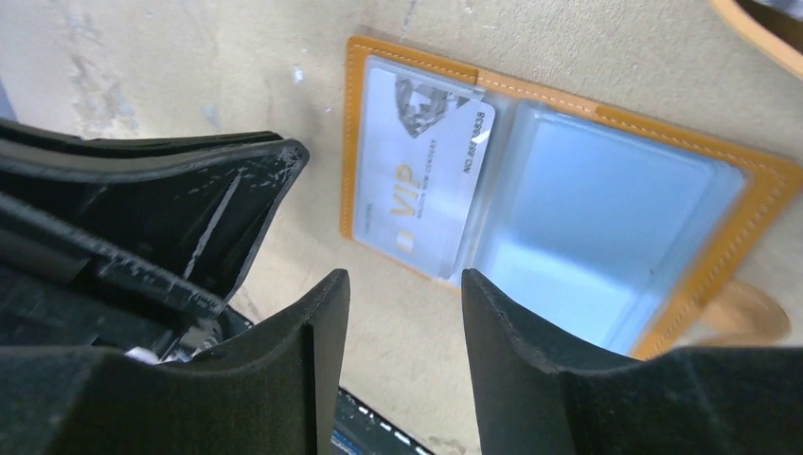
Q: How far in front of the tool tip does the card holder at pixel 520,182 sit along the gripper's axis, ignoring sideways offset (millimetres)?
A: About 27 mm, forward only.
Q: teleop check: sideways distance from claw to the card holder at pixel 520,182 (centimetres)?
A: 4.2 cm right, more or less.
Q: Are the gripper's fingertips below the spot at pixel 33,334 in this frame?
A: No.
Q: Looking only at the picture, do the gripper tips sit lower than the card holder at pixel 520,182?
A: Yes.
